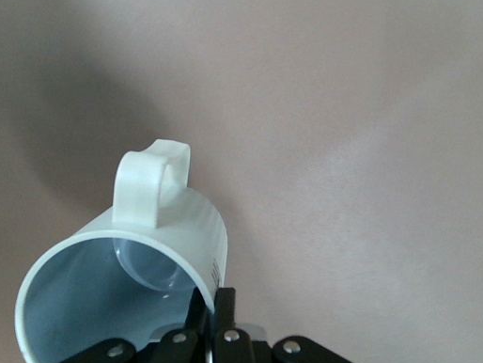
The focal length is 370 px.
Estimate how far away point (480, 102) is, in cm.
28.9
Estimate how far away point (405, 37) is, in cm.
28.5
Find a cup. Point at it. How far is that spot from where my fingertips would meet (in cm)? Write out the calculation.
Where the fingertips would meet: at (215, 306), depth ≈ 16.4 cm
Cup: at (122, 277), depth ≈ 21.0 cm
Ahead = object depth − fingertip depth = 21.0 − 16.4 = 4.6 cm
Right of the fingertips ≈ -5.7 cm
Down from the fingertips ≈ 0.1 cm
Straight-line distance = √(ahead² + right² + down²) = √(4.6² + (-5.7)² + 0.1²) = 7.3 cm
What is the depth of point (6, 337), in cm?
30.5
